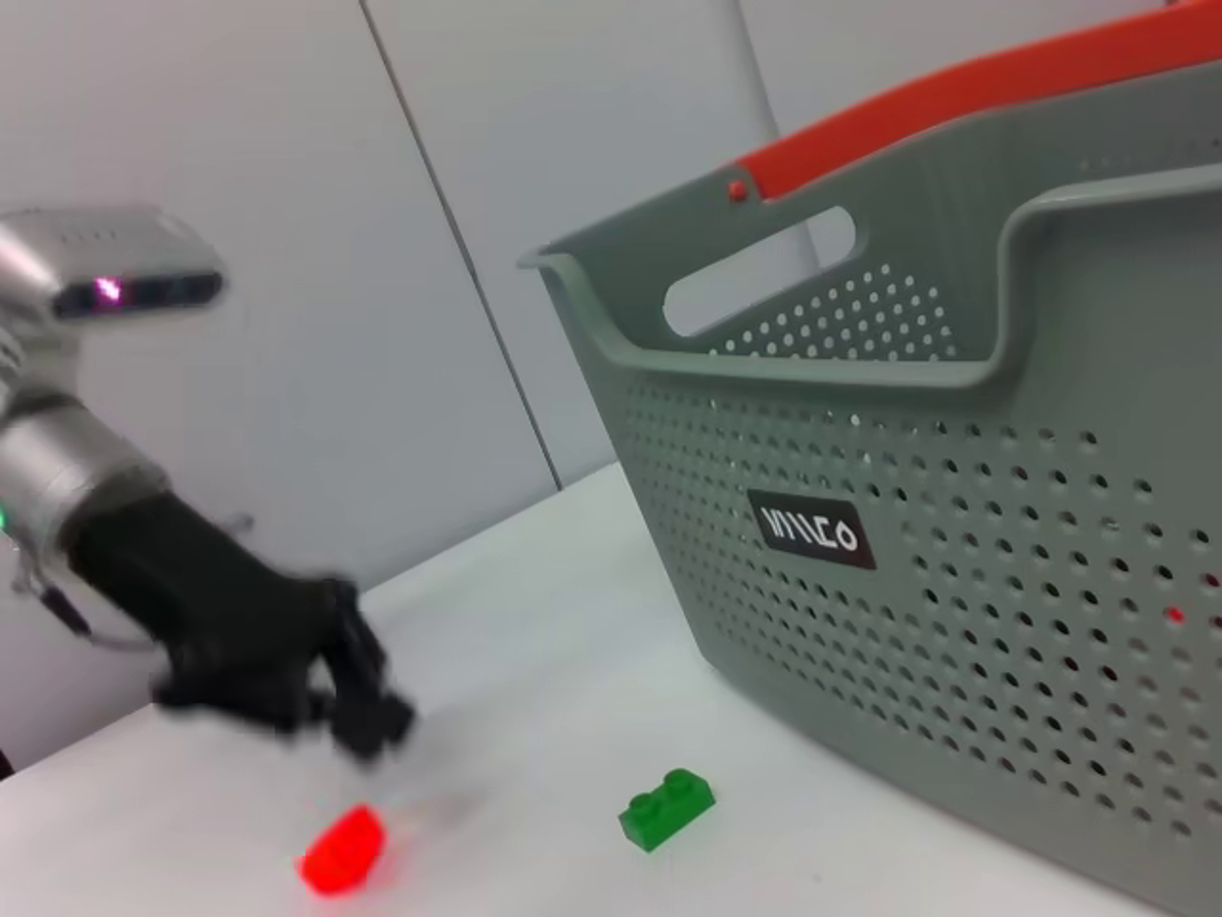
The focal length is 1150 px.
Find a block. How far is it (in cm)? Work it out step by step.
Location: (655, 816)
Edges: (627, 836), (703, 779)
Size in the image = √((703 - 627)² + (836 - 779)²) = 95 px
Real size ≈ 3.4 cm
Depth = focal length × real size / size in the image = 1150 × 3.4 / 95 = 41.2 cm
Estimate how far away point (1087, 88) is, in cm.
49.0
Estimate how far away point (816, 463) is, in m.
0.329
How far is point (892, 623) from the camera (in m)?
0.337
